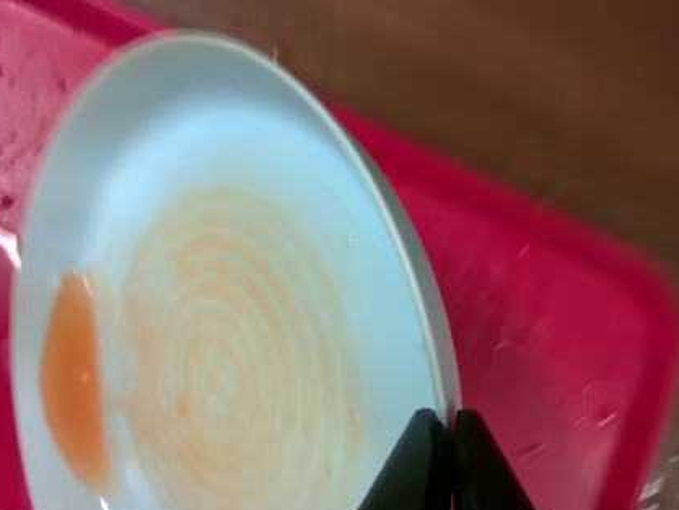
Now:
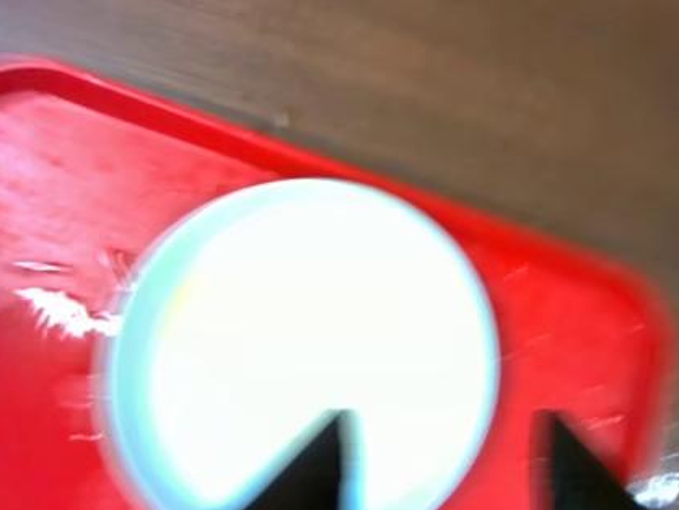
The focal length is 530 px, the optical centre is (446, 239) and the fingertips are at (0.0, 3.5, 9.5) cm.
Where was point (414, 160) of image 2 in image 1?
[420, 112]
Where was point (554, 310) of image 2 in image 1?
[562, 296]
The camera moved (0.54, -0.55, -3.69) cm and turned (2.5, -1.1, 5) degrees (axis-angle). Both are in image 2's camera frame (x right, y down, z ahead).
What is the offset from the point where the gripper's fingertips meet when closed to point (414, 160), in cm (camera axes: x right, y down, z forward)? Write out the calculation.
Match in image 1: (420, 112)
Lens distortion: small
Corrected for the turn = (420, 112) rotated by (-2.5, 1.1, -5) degrees = (421, 139)
Parallax in y = 139 - 160 = -21 px
Pixels from centre = 139 - 239 = -100 px
Depth = (focal length × move down - pixels from centre × move ahead) / parallax = (530 × (-0.55) - (-100) × (-3.69)) / (-21) = (-291.5 - 369) / (-21) = -660.5 / (-21) = 31.5 cm
Right of the camera = (x - centre x) × depth / focal length = (414 - 446) × 31.5 / 530 = -1.9 cm
Down from the camera = (y - centre y) × depth / focal length = (160 - 239) × 31.5 / 530 = -4.7 cm
From the fingertips = (right, down, depth) - fingertips = (-1.9, -4.7, 31.5) - (0.0, 3.5, 9.5) = (-1.9, -8.2, 22.0) cm
Between the fingers? no
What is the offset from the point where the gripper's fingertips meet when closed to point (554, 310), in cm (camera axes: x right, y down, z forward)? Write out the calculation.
Match in image 1: (562, 296)
Lens distortion: small
Corrected for the turn = (562, 296) rotated by (-2.5, 1.1, -5) degrees = (579, 309)
Parallax in x = 579 - 554 = 25 px
Pixels from centre = 579 - 446 = 133 px
Depth = (focal length × move right - pixels from centre × move ahead) / parallax = (530 × 0.54 - 133 × (-3.69)) / 25 = (286.2 - (-490.77)) / 25 = 776.97 / 25 = 31.1 cm
Right of the camera = (x - centre x) × depth / focal length = (554 - 446) × 31.1 / 530 = 6.3 cm
Down from the camera = (y - centre y) × depth / focal length = (310 - 239) × 31.1 / 530 = 4.2 cm
From the fingertips = (right, down, depth) - fingertips = (6.3, 4.2, 31.1) - (0.0, 3.5, 9.5) = (6.3, 0.7, 21.6) cm
Between the fingers? no
